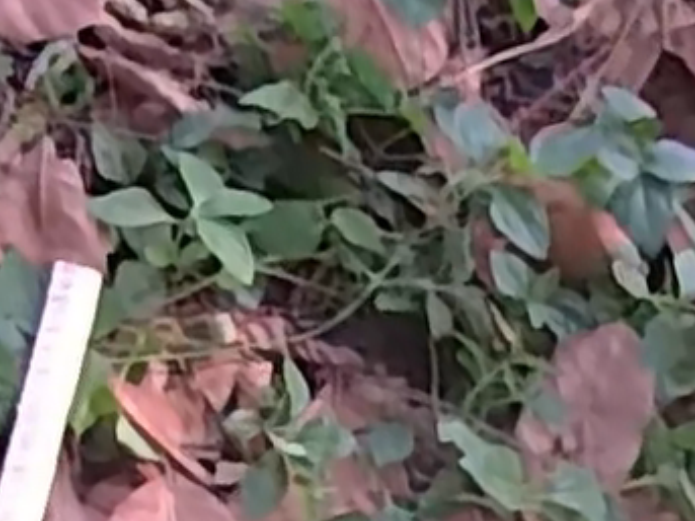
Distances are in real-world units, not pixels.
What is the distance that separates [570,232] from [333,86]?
0.130m

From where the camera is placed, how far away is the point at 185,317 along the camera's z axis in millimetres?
653

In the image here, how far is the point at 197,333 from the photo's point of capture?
2.148 feet

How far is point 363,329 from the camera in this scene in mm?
654

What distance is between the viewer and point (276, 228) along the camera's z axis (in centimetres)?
64.4

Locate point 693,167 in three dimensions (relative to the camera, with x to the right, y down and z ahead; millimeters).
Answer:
(146, -39, 607)

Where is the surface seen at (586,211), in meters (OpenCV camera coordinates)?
(0.107, -0.022, 0.644)

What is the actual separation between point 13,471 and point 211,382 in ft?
0.326

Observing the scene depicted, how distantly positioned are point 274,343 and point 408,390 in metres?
0.067

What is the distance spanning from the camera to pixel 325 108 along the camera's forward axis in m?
0.662

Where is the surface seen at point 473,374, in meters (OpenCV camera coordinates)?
(0.057, 0.051, 0.642)

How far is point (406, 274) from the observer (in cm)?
65.7

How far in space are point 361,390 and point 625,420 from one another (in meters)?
0.120

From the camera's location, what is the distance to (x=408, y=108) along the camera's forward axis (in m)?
0.677

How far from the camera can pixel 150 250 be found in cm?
64.4

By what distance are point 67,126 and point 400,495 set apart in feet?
0.757

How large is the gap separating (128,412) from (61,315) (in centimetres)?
5.3

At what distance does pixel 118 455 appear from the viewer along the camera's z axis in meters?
0.639
